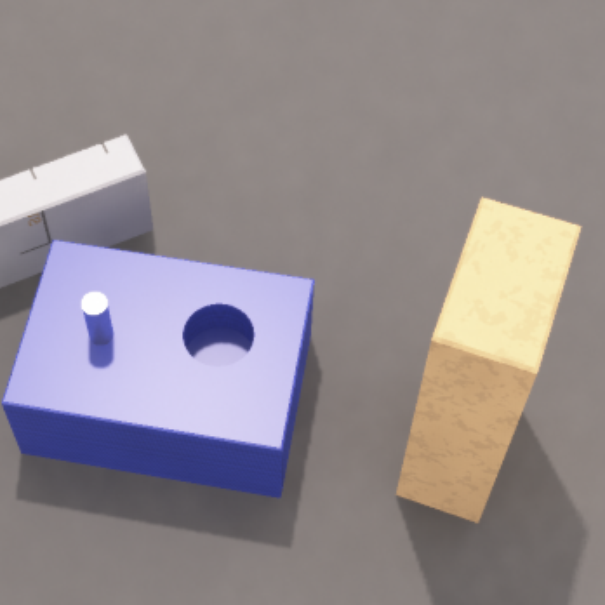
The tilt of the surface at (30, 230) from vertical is 0 degrees.
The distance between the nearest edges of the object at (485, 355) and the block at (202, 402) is 29 mm.
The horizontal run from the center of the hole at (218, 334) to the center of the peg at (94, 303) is 29 mm.
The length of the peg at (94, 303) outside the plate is 15 mm.
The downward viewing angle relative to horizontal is 60 degrees.
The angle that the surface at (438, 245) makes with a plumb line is 90 degrees.
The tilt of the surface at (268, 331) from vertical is 90 degrees.
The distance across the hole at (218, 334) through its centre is 18 mm.
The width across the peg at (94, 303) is 6 mm.
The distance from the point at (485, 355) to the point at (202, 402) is 80 mm.
